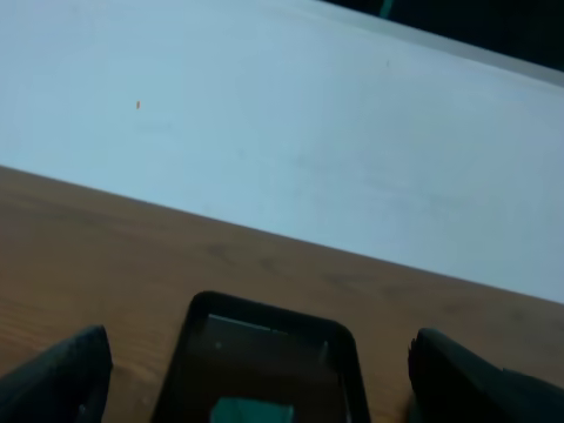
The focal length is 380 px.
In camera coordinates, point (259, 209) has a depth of 667 mm.
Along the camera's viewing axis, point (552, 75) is 599 mm out.
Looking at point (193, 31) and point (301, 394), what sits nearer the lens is point (301, 394).
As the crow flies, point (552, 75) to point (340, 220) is 389 mm.
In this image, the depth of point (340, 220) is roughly 679 mm.
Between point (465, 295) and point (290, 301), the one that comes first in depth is point (290, 301).
